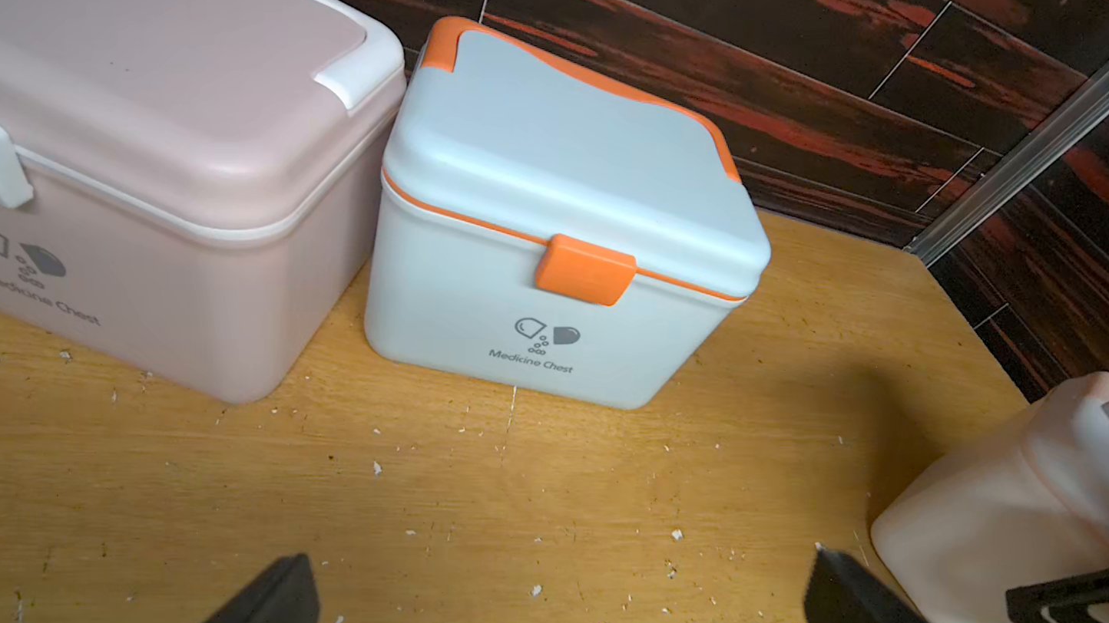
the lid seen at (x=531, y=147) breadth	8.0 in
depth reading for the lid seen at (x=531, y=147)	10.1 in
